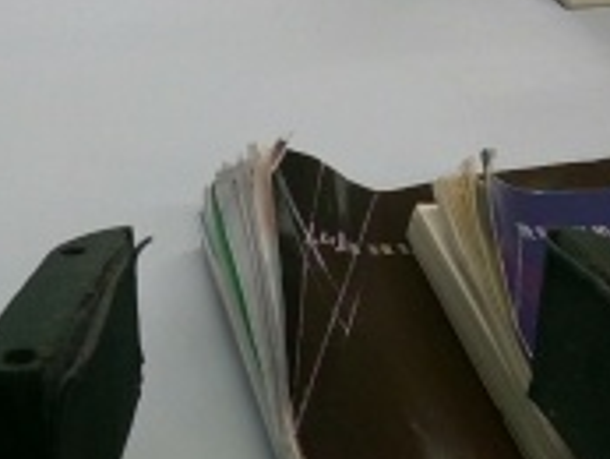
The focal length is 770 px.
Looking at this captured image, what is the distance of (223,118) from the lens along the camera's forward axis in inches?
8.31

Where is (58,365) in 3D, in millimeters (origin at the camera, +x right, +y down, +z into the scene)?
(-23, 12, 70)

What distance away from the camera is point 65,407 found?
7.0 centimetres

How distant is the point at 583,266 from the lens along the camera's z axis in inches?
3.57

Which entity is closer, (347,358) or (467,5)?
(347,358)

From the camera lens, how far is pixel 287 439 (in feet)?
0.40

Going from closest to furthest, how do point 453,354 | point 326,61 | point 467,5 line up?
1. point 453,354
2. point 326,61
3. point 467,5

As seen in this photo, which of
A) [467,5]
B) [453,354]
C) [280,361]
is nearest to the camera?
[280,361]

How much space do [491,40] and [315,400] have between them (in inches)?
6.73

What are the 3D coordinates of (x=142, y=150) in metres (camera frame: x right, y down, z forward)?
(-0.042, -0.021, 0.197)

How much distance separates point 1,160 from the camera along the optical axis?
188mm

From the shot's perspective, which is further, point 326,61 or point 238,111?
point 326,61

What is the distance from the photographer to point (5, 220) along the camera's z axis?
17.3 centimetres

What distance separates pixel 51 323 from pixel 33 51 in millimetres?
174

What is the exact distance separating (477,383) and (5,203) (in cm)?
11.3

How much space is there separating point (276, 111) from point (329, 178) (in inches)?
2.24

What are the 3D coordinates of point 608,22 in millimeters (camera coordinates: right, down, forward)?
(110, -75, 280)

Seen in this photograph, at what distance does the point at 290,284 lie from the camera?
0.14m

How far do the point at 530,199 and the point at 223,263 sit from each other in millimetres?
63

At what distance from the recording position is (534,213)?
0.15 meters

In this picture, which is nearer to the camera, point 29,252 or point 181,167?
point 29,252

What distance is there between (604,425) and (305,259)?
0.232ft

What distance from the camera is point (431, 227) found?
159mm
